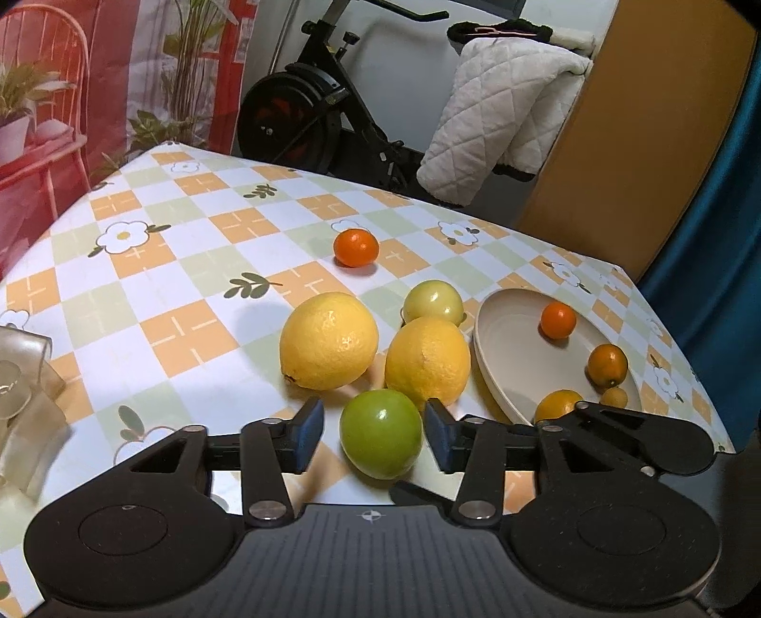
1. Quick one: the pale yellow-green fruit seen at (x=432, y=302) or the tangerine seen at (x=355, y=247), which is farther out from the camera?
The tangerine is further away.
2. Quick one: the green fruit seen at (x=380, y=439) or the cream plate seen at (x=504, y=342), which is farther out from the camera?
The cream plate is further away.
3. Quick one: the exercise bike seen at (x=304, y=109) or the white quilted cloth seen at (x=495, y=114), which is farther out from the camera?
The exercise bike is further away.
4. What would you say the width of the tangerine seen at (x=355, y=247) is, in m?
About 0.04 meters.
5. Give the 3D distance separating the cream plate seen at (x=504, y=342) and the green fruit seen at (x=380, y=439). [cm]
Around 18 centimeters, point to point.
